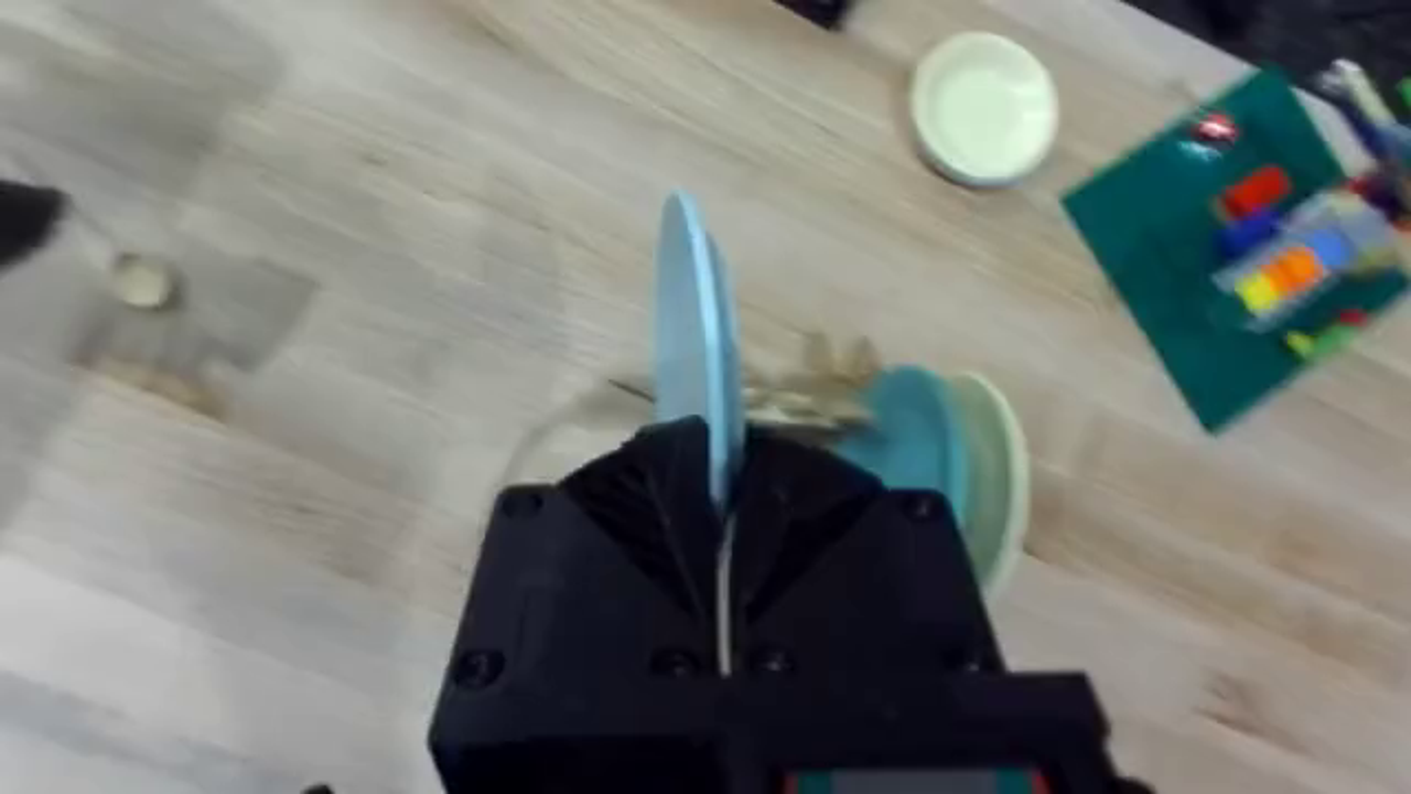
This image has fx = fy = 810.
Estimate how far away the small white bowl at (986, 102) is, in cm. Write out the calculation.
Real size ≈ 8.2 cm
Edges: (909, 110), (1059, 110)
Size in pixels = 1059 - 909 = 150 px
Distance = focal length · real size / size in pixels = 810 · 8.2 / 150 = 44.3 cm
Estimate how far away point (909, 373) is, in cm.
35.4
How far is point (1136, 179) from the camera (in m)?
0.453
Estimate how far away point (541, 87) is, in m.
0.418
